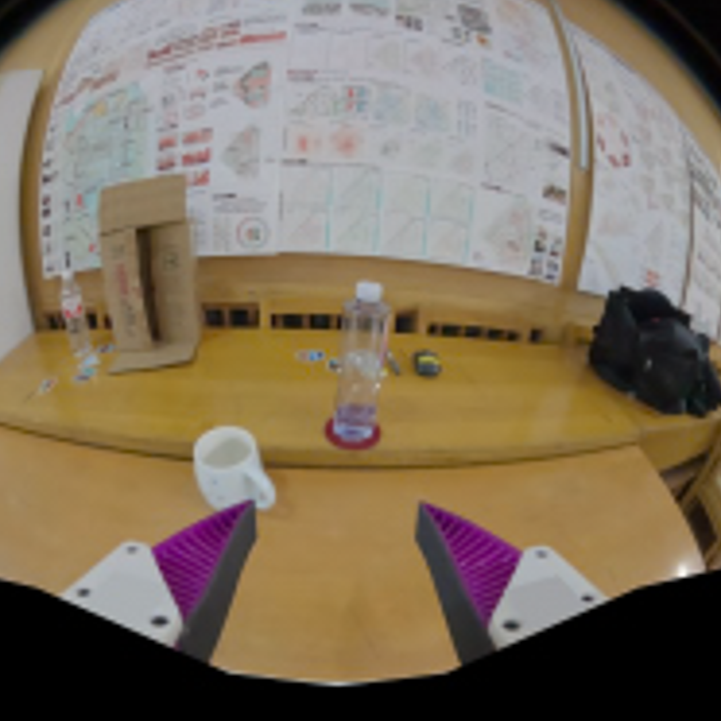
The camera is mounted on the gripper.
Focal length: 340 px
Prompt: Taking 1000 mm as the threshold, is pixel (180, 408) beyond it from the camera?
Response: No

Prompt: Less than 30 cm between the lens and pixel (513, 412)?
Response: No

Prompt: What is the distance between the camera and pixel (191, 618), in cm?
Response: Around 6.2 cm.

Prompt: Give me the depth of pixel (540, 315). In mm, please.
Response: 974 mm from the camera.

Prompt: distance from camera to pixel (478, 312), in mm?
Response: Estimated at 946 mm.

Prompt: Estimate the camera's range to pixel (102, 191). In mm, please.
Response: About 495 mm.

